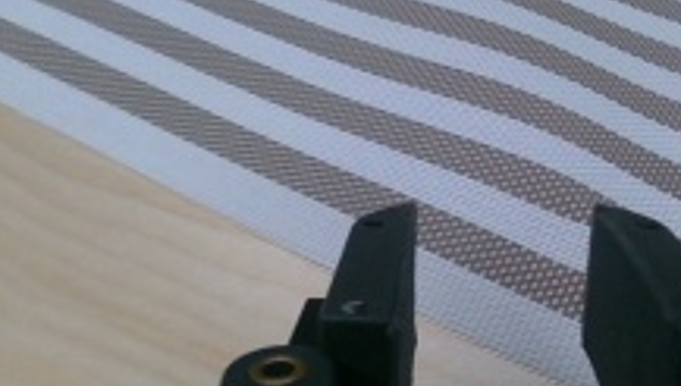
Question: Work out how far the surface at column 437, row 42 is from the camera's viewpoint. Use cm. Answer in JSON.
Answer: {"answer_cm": 21.2}

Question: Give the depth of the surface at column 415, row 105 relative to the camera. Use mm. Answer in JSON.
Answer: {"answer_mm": 196}

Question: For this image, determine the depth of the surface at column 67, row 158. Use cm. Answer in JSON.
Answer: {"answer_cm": 19.5}

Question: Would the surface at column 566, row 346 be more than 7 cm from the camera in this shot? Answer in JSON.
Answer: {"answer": true}

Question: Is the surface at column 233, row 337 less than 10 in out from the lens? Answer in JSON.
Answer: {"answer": true}

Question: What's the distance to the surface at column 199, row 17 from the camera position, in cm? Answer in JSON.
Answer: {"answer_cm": 22.8}

